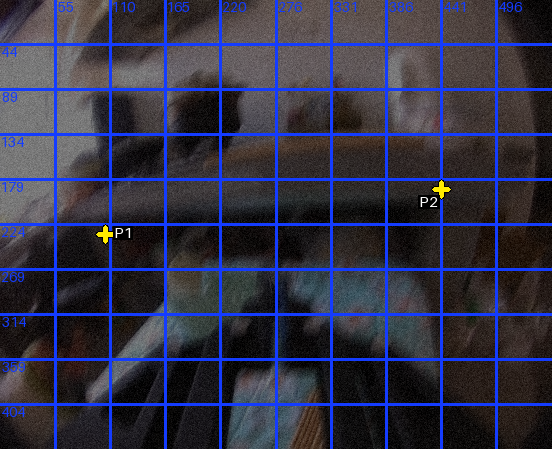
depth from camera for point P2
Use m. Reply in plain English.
Along the camera's viewing axis, point P2 is 0.31 m out.

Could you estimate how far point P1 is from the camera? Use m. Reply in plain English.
In camera coordinates, point P1 has a depth of 0.85 m.

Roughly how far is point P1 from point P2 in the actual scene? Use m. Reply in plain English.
Measured in 3D, the distance from point P1 to point P2 is 1.30 m.

